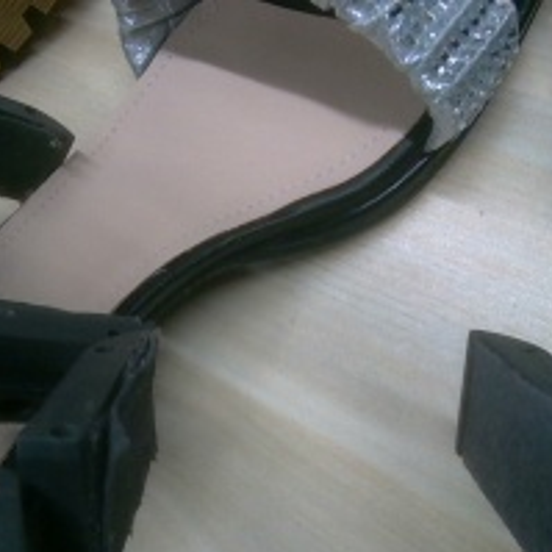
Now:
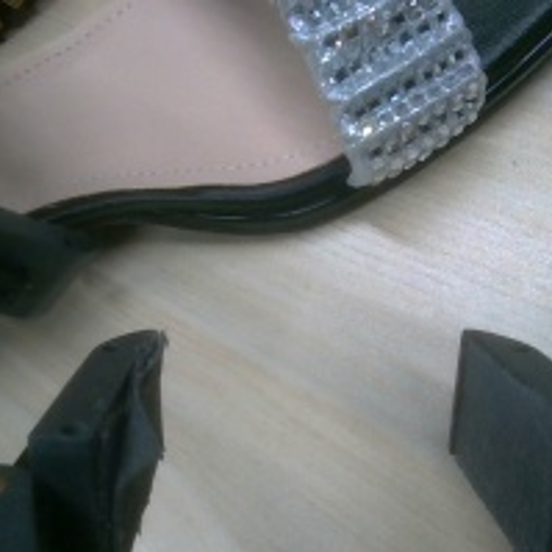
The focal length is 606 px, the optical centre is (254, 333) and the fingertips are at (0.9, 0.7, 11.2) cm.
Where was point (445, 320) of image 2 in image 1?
[418, 355]
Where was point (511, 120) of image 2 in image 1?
[477, 172]
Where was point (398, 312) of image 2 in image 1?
[377, 346]
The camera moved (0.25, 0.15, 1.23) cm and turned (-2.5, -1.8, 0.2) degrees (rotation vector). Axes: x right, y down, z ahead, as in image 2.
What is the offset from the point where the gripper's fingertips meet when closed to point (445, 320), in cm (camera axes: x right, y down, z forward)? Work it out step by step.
Match in image 1: (418, 355)
Lens distortion: small
Corrected for the turn = (418, 355) rotated by (2.5, 1.8, -0.2) degrees = (439, 328)
Parallax in y = 328 - 320 = 8 px, too small to triangulate
Depth by eye: about 12.8 cm
Right of the camera = (x - centre x) * depth / focal length = (445 - 254) * 12.8 / 606 = 4.0 cm
Down from the camera = (y - centre y) * depth / focal length = (320 - 333) * 12.8 / 606 = -0.3 cm
From the fingertips = (right, down, depth) - fingertips = (4.0, -0.3, 12.8) - (0.9, 0.7, 11.2) = (3.1, -1.0, 1.6) cm
Between the fingers? no
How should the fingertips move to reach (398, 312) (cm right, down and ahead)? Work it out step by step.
Match in image 1: (377, 346)
Lens distortion: small
Corrected for the turn = (377, 346) rotated by (2.5, 1.8, -0.2) degrees = (397, 319)
Parallax in y = 319 - 312 = 7 px, too small to triangulate
Depth by eye: about 13.2 cm
Right of the camera = (x - centre x) * depth / focal length = (398 - 254) * 13.2 / 606 = 3.1 cm
Down from the camera = (y - centre y) * depth / focal length = (312 - 333) * 13.2 / 606 = -0.5 cm
From the fingertips = (right, down, depth) - fingertips = (3.1, -0.5, 13.2) - (0.9, 0.7, 11.2) = (2.2, -1.2, 2.0) cm
Between the fingers? no
